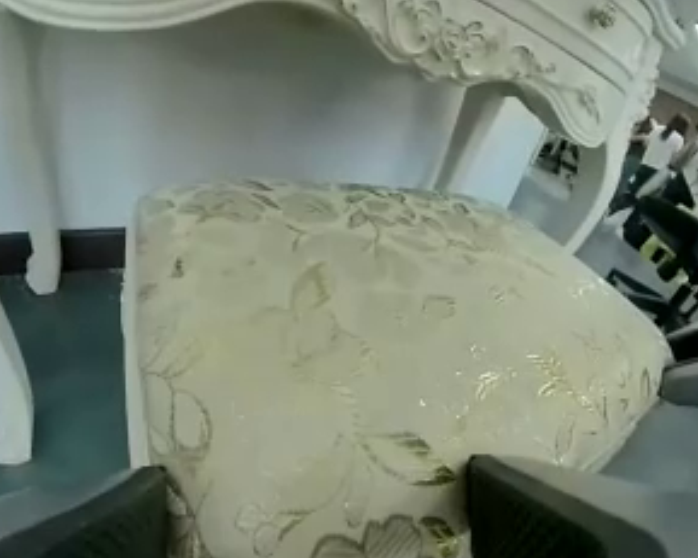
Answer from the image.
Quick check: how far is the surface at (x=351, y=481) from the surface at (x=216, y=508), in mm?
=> 31 millimeters
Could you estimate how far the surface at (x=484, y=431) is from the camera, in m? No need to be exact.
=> 0.10 meters
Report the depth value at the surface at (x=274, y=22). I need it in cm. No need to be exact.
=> 60 centimeters
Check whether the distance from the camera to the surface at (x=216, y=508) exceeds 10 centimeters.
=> nope
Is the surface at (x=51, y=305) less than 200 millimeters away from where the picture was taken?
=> nope
